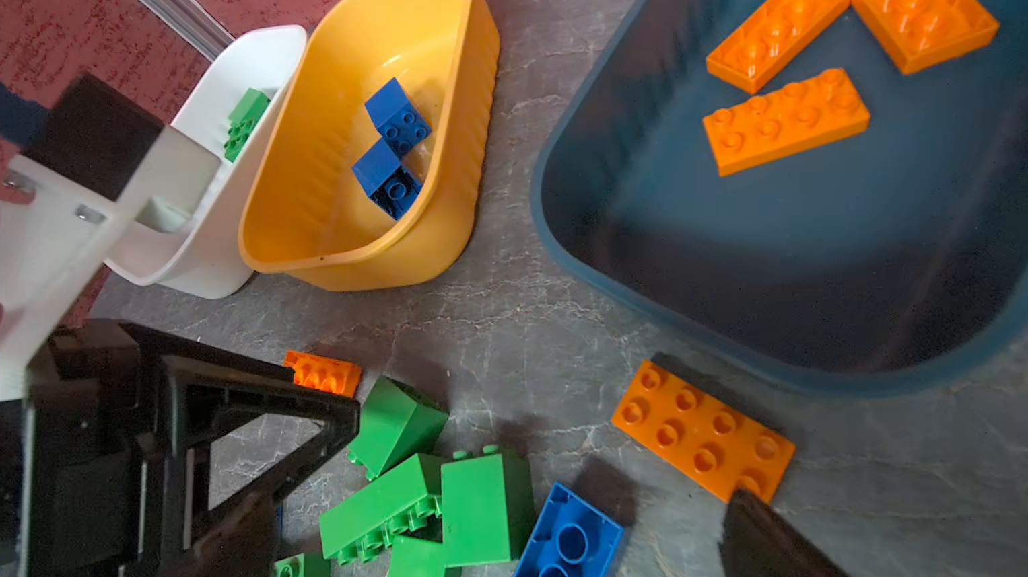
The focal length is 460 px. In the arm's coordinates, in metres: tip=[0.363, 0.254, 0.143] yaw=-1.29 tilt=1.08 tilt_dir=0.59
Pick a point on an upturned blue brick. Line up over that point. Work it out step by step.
Upturned blue brick: at (565, 565)
Going straight down, the gripper lands at: (624, 532)
Offset right in the image ≈ -0.025 m
Offset up in the image ≈ -0.011 m
Image right, in the arm's axes = (cos(yaw), sin(yaw)) = (cos(-1.29), sin(-1.29)) = (0.277, -0.961)
Image up, in the arm's axes = (-sin(yaw), cos(yaw)) = (0.961, 0.277)
Move = offset right × image right + offset up × image up = -0.025 × (0.277, -0.961) + (-0.011) × (0.961, 0.277) = (-0.017, 0.021) m
Goal = tip + move = (0.363, 0.254) + (-0.017, 0.021) = (0.346, 0.275) m
Distance to move = √((-0.017)² + 0.021²) = 0.027 m
Lined up before the move (within 0.02 m)? 0.027 ≥ 0.02, so no
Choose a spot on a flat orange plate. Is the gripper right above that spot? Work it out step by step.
Flat orange plate: at (701, 430)
Going straight down, the gripper lands at: (624, 532)
Offset right in the image ≈ 0.035 m
Offset up in the image ≈ 0.035 m
Image right, in the arm's axes = (cos(yaw), sin(yaw)) = (cos(-1.29), sin(-1.29)) = (0.277, -0.961)
Image up, in the arm's axes = (-sin(yaw), cos(yaw)) = (0.961, 0.277)
Move = offset right × image right + offset up × image up = 0.035 × (0.277, -0.961) + 0.035 × (0.961, 0.277) = (0.043, -0.024) m
Goal = tip + move = (0.363, 0.254) + (0.043, -0.024) = (0.406, 0.230) m
Distance to move = √(0.043² + (-0.024)²) = 0.049 m
Lined up (within 0.02 m)? 0.049 ≥ 0.02, so no
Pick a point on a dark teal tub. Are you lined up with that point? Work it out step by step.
Dark teal tub: at (623, 235)
Going straight down, the gripper lands at: (624, 532)
Offset right in the image ≈ 0.017 m
Offset up in the image ≈ 0.132 m
Image right, in the arm's axes = (cos(yaw), sin(yaw)) = (cos(-1.29), sin(-1.29)) = (0.277, -0.961)
Image up, in the arm's axes = (-sin(yaw), cos(yaw)) = (0.961, 0.277)
Move = offset right × image right + offset up × image up = 0.017 × (0.277, -0.961) + 0.132 × (0.961, 0.277) = (0.132, 0.020) m
Goal = tip + move = (0.363, 0.254) + (0.132, 0.020) = (0.495, 0.274) m
Distance to move = √(0.132² + 0.020²) = 0.134 m
Lined up (within 0.02 m)? 0.134 ≥ 0.02, so no
